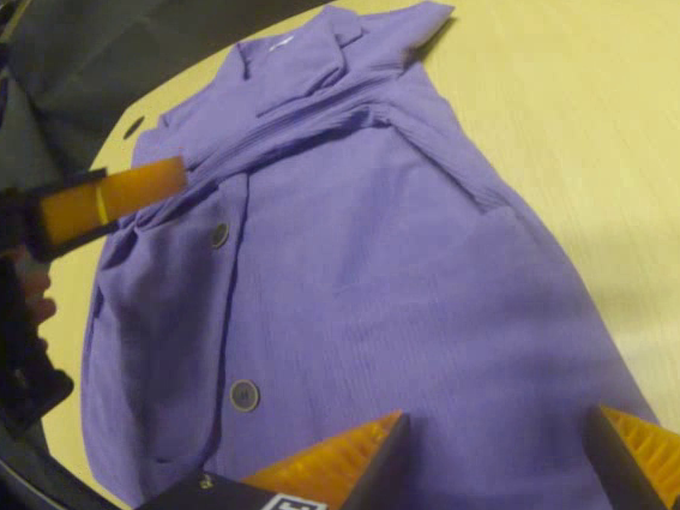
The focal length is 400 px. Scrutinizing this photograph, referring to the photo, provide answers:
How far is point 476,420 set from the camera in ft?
0.383

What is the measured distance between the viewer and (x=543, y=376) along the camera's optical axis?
0.373 feet

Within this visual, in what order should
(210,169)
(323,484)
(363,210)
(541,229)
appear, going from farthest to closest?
(210,169), (363,210), (541,229), (323,484)

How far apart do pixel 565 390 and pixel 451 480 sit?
54mm

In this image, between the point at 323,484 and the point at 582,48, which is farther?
the point at 582,48

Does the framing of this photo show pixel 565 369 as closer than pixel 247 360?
Yes

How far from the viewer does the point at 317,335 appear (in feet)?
0.548

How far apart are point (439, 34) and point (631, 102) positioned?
7.96 inches

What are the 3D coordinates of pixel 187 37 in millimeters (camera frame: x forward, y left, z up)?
(580, 319, 429)

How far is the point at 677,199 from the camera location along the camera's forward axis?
0.129 m

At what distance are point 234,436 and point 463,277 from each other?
0.431 ft

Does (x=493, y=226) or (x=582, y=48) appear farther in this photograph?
(x=582, y=48)

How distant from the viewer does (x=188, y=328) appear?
203mm

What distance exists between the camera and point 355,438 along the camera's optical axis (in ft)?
0.379

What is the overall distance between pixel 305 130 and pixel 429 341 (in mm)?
170

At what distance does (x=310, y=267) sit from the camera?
0.622ft

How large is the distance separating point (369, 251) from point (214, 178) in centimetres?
14.2

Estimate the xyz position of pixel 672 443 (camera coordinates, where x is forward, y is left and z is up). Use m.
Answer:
(0.068, -0.086, -0.061)

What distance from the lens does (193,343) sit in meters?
0.197

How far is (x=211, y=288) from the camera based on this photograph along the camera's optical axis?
21.4 cm

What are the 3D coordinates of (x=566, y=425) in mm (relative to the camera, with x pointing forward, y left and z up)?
(103, -71, -65)

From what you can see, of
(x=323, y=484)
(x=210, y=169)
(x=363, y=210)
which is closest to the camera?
(x=323, y=484)

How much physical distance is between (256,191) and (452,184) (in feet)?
0.409
